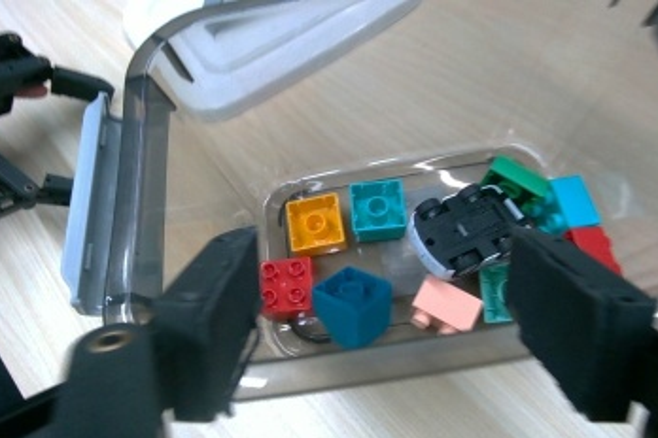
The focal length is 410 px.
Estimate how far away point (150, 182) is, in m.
0.160
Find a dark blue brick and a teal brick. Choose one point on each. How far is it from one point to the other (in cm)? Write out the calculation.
Dark blue brick: at (354, 304), depth ≈ 21.0 cm
Teal brick: at (377, 208), depth ≈ 25.6 cm
Difference in the image plane ≈ 5.3 cm
Depth difference = 25.6 − 21.0 = 4.6 cm
Straight-line distance = √(difference in the image plane² + depth difference²) = √(5.3² + 4.6²) = 7.0 cm
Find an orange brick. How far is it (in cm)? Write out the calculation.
Pixel: (316, 223)
Edges: (309, 196), (320, 255)
Span in the image = √((320 − 309)² + (255 − 196)²) = 60 px
Real span ≈ 3.8 cm
Depth = focal length × real span / span in the image = 410 × 3.8 / 60 = 26.0 cm
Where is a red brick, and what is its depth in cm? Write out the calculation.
Pixel: (286, 286)
Edges: (287, 259), (287, 318)
Span in the image = 318 − 259 = 59 px
Real span ≈ 3.4 cm
Depth = focal length × real span / span in the image = 410 × 3.4 / 59 = 23.6 cm
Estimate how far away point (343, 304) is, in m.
0.212
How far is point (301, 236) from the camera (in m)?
0.254
